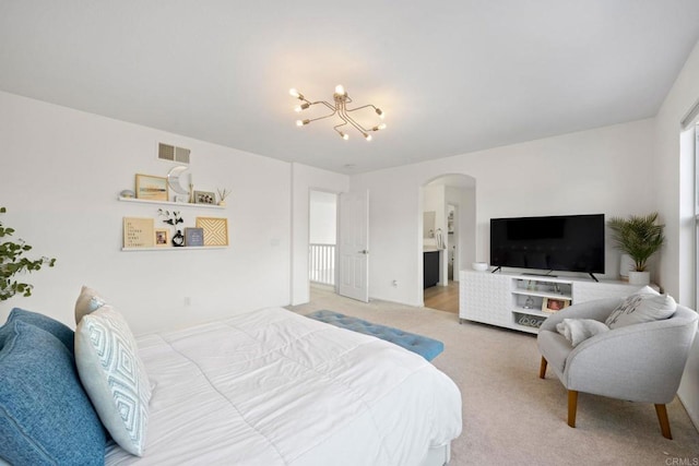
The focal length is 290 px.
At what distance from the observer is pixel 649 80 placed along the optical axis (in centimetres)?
223

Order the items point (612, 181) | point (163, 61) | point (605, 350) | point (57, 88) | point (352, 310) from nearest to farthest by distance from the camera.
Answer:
point (605, 350)
point (163, 61)
point (57, 88)
point (612, 181)
point (352, 310)

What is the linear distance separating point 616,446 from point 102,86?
4394 millimetres

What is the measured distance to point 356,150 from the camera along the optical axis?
13.2 feet

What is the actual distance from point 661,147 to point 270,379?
385 centimetres

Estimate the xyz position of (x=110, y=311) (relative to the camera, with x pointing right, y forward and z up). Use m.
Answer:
(-0.98, 1.18, -0.32)

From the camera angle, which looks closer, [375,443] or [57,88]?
[375,443]

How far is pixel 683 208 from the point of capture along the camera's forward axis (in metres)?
2.18

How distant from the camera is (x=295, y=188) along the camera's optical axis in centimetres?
472

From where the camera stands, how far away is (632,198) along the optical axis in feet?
10.0

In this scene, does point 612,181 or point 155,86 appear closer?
point 155,86

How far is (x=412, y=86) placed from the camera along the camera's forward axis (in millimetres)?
2320

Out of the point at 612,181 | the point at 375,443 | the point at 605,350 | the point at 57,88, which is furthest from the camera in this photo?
the point at 612,181

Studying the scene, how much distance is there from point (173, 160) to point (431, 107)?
3.01m

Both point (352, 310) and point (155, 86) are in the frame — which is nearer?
point (155, 86)

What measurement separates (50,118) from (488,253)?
16.8ft

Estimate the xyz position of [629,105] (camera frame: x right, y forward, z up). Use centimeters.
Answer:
(261, 266, 119)

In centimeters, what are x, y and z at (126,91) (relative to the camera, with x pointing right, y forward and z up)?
(-190, 243, 121)

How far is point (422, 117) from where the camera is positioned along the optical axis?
291 centimetres

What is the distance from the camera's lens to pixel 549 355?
2.07 metres

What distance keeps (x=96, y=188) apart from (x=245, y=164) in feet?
5.59

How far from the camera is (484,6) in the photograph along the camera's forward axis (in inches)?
59.5

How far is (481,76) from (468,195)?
5.37m
